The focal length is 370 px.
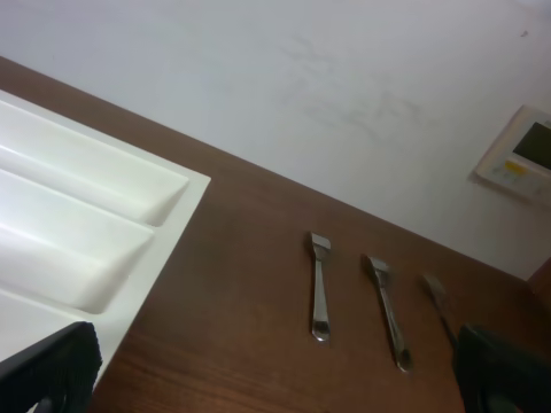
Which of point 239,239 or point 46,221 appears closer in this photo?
point 46,221

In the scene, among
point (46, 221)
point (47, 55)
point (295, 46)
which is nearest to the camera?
point (46, 221)

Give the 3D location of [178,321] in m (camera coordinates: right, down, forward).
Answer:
(-0.079, 0.094, 0.302)

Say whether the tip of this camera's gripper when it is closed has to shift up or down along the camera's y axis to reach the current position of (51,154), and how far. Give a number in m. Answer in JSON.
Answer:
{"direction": "up", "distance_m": 0.090}

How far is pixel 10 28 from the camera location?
557mm

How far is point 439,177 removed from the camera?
61.8cm

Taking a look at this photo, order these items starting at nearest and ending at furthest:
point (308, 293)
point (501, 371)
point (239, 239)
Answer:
point (501, 371) → point (308, 293) → point (239, 239)

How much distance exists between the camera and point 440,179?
619 mm

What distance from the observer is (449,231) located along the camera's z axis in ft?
2.19

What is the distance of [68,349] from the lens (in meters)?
0.08

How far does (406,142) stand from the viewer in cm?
59.3

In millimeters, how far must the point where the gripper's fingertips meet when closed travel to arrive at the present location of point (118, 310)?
169

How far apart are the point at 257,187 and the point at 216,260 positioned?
200mm

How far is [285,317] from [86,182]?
25.4 centimetres

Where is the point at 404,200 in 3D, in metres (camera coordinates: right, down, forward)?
(0.223, -0.011, 0.645)

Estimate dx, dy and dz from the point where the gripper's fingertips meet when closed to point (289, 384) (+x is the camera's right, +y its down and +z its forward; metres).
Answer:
(0.012, 0.108, 0.201)

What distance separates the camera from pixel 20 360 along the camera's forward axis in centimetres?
7.0

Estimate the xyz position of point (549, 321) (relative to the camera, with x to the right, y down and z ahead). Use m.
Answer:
(0.445, 0.187, 0.603)

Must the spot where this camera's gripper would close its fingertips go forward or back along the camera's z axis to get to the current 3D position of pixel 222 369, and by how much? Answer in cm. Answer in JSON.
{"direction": "forward", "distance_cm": 18.7}

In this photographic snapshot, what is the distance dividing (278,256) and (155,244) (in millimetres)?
173

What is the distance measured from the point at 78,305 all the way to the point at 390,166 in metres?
0.50

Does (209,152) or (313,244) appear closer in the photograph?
(313,244)

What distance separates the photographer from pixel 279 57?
0.55 metres

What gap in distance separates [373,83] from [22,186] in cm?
46.5

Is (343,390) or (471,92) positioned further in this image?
(471,92)

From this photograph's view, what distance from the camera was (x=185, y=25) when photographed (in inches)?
21.23

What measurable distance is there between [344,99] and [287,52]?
11.1 centimetres
